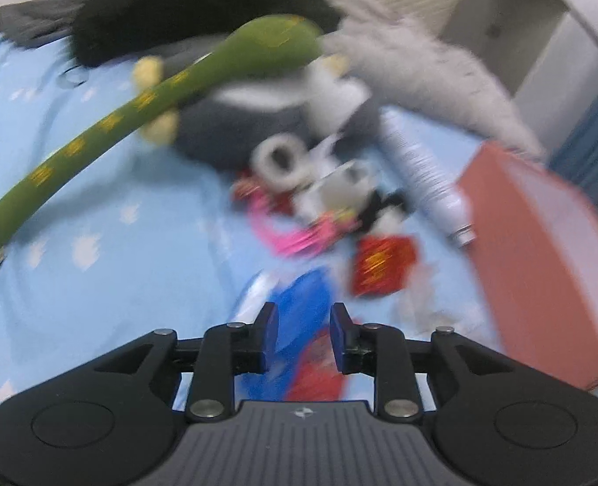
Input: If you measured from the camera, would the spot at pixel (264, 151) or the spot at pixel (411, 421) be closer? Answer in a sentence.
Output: That would be the spot at pixel (411, 421).
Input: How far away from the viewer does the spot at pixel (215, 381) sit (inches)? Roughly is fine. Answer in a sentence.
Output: I'd estimate 3 inches.
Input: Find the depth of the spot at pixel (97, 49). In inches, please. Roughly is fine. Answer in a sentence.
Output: The depth is 15 inches.
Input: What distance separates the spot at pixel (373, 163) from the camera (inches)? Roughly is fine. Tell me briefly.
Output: 17 inches or so.
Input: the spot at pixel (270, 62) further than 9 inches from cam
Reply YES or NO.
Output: YES
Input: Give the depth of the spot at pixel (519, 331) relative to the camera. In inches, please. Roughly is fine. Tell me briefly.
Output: Somewhere near 11 inches.
